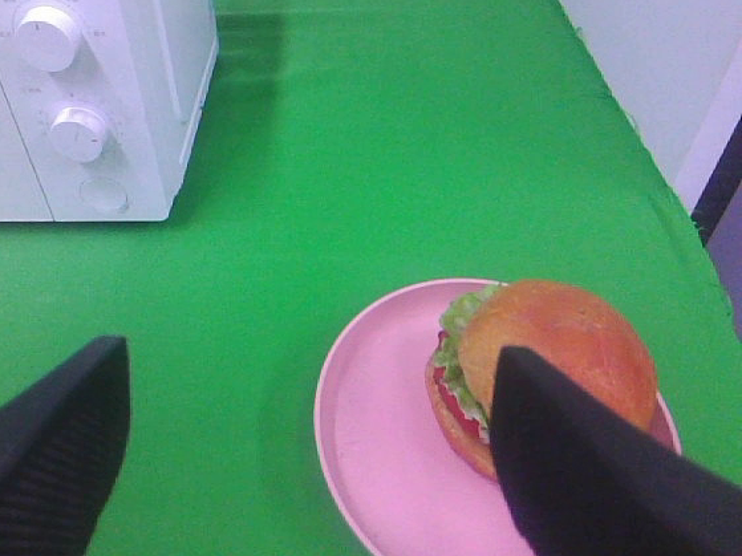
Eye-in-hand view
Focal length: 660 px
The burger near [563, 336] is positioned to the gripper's right.
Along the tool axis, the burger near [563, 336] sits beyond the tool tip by 7.6 inches.
